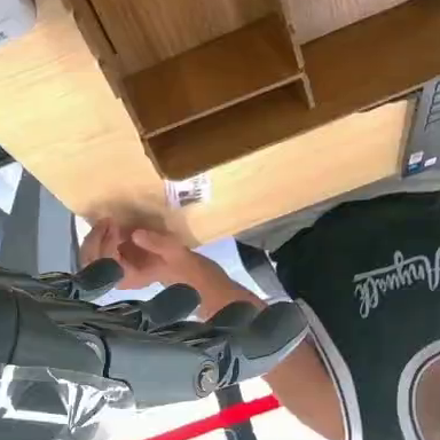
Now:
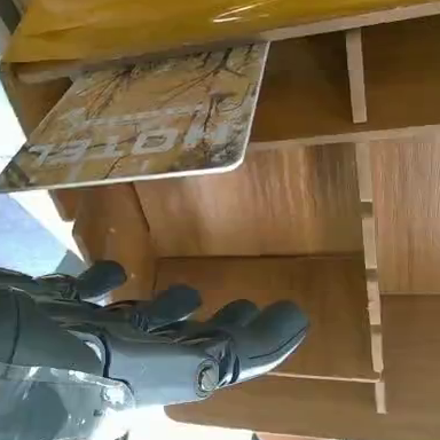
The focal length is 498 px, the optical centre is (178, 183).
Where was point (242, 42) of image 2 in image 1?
out of view
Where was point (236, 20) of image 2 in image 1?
out of view
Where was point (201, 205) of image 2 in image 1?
[151, 15]
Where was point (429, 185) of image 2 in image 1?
out of view
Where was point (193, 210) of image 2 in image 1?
[146, 22]
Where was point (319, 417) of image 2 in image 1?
[276, 129]
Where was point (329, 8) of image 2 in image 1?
out of view
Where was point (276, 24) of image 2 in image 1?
out of view
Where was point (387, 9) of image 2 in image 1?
out of view
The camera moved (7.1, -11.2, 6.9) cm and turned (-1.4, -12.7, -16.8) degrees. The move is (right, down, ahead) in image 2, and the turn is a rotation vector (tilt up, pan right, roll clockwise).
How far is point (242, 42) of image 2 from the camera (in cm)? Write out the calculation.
Same point in image 1: out of view, so can't triangulate
Estimated depth ≈ 12.8 cm
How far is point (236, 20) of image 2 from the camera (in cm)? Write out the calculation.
Same point in image 1: out of view, so can't triangulate
Estimated depth ≈ 12.8 cm
